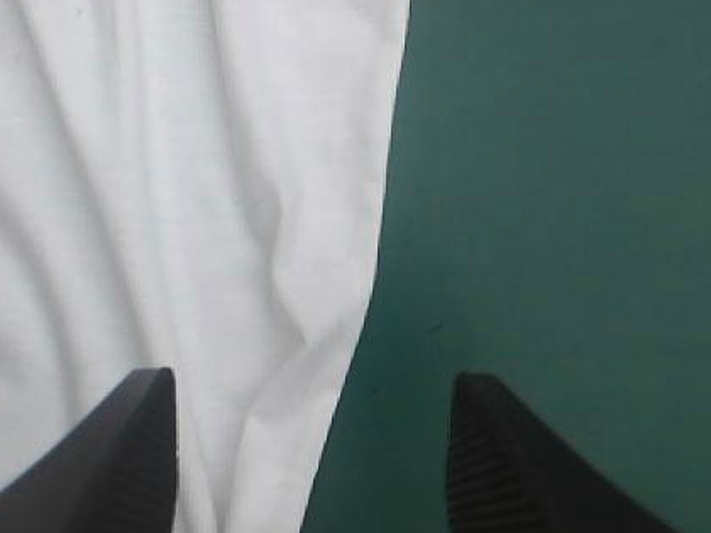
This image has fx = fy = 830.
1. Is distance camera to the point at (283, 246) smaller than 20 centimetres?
no
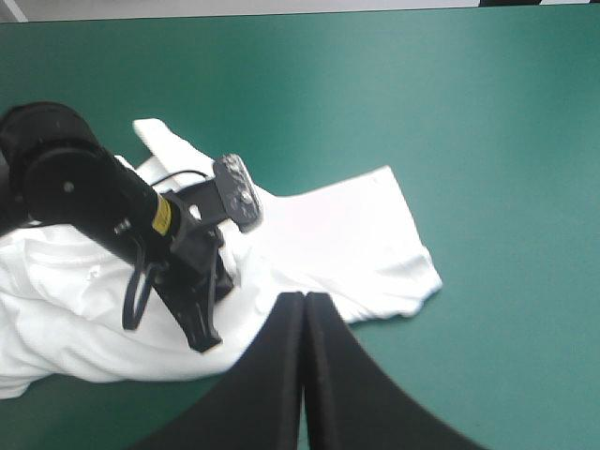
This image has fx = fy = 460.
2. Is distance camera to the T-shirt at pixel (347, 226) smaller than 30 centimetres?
no
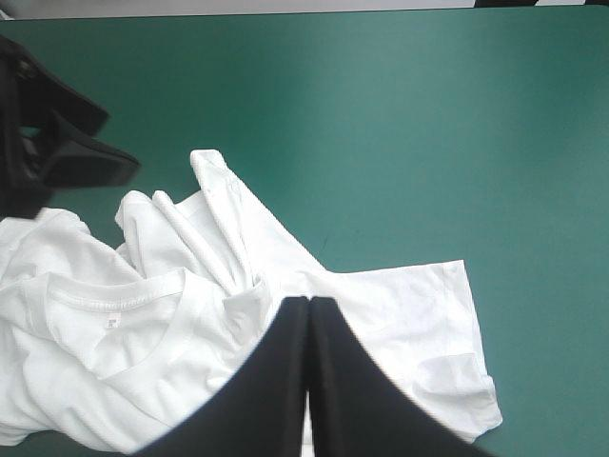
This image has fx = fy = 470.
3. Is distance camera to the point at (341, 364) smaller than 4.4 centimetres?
no
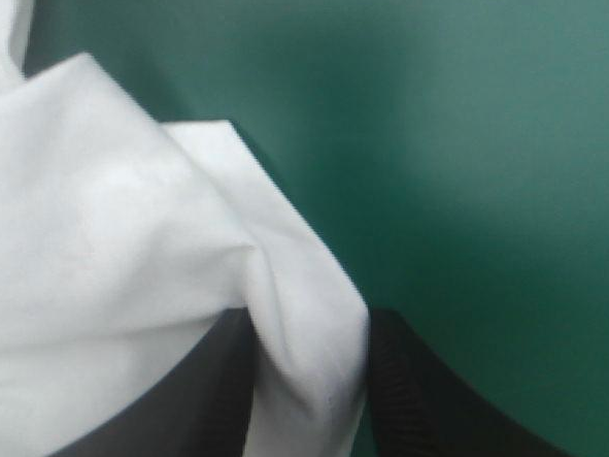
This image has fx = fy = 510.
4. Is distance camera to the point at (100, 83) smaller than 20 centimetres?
yes
